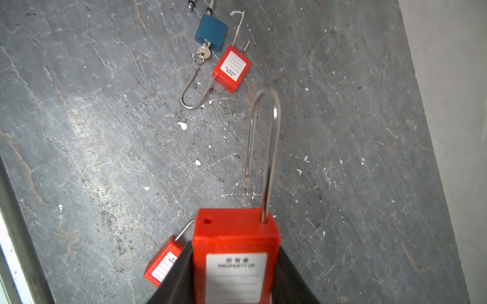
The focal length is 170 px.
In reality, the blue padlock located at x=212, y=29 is 1.5 in wide.
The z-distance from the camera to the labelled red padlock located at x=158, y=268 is 8.0 in.
